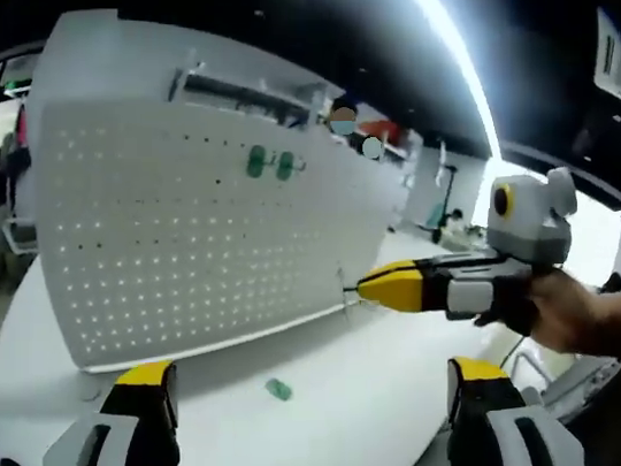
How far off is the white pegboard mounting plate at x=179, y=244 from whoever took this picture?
284 millimetres.
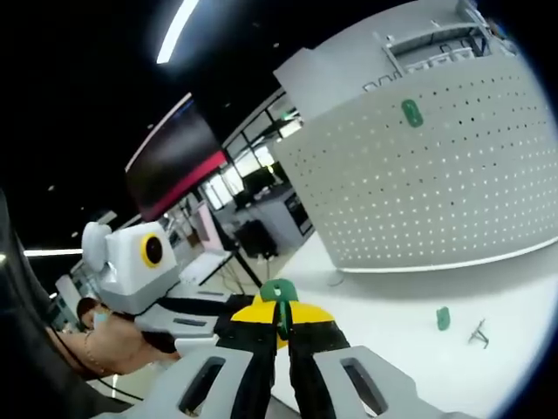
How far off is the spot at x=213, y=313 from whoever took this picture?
130 millimetres.
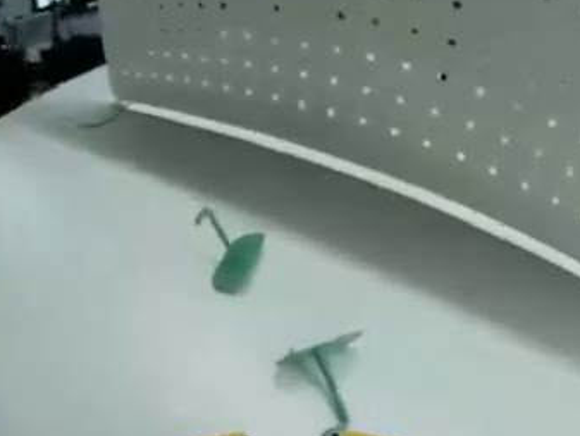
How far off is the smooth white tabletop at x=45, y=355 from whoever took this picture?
161 millimetres.
